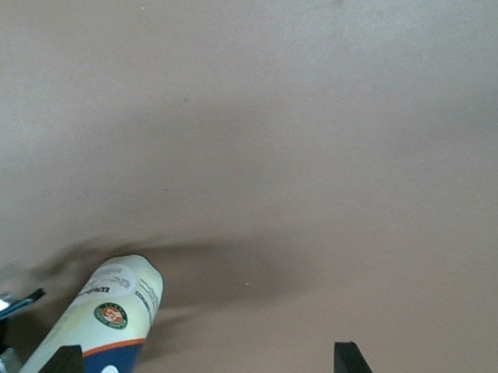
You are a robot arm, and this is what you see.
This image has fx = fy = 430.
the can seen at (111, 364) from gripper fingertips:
17 cm
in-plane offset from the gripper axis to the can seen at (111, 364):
8 cm to the left, then 8 cm down
